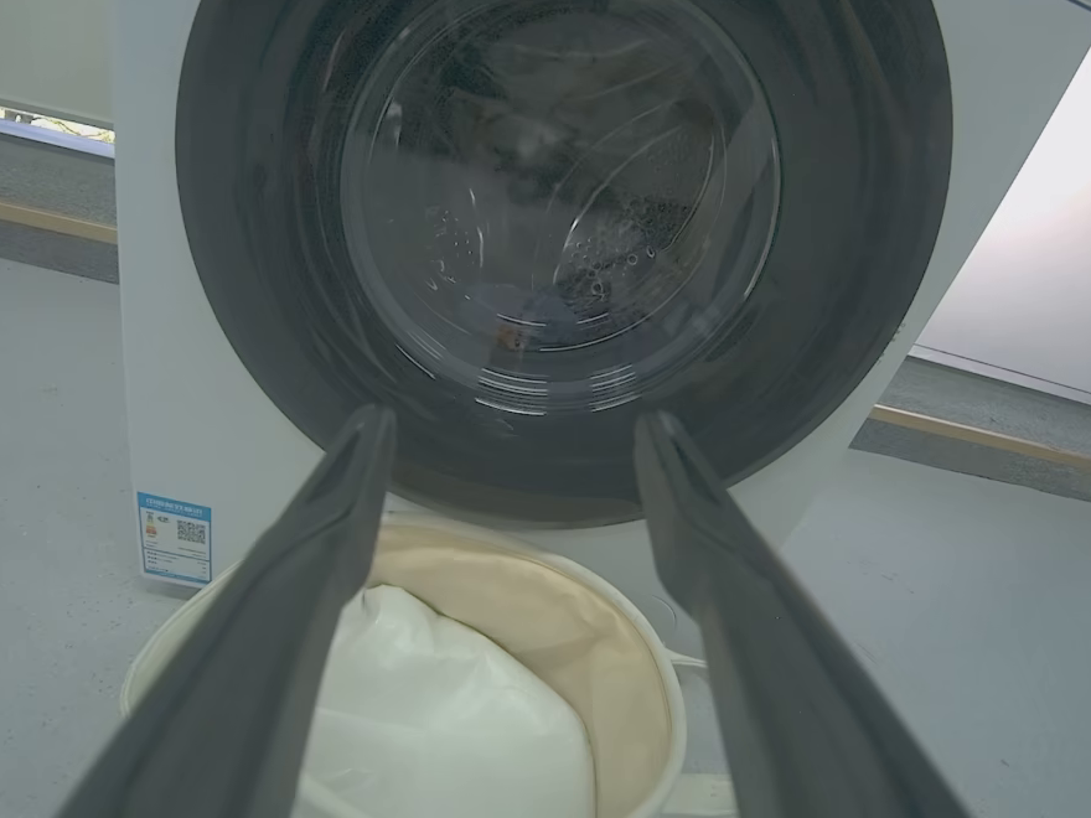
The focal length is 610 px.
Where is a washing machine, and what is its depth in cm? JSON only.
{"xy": [568, 175], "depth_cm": 45.6}
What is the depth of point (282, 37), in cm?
36.2
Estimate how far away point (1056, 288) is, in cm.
149.4
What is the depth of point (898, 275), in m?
0.408
